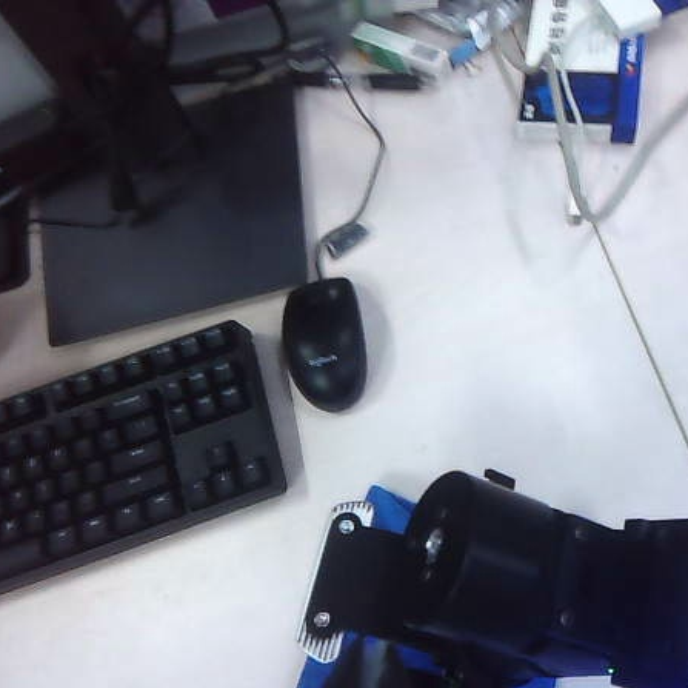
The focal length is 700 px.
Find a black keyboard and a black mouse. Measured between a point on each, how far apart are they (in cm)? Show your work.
Black keyboard: pixel (91, 447), depth ≈ 50.5 cm
Black mouse: pixel (323, 344), depth ≈ 51.2 cm
Offset in the image plane ≈ 18.1 cm
Depth offset = 51.2 - 50.5 = 0.7 cm
Total distance = sqrt(offset in the image plane^2 + depth offset^2) = sqrt(18.1^2 + 0.7^2) = 18.1 cm
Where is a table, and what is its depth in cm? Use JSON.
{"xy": [490, 354], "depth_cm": 52.8}
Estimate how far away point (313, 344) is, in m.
0.513
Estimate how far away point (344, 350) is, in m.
0.510
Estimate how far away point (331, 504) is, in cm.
50.3
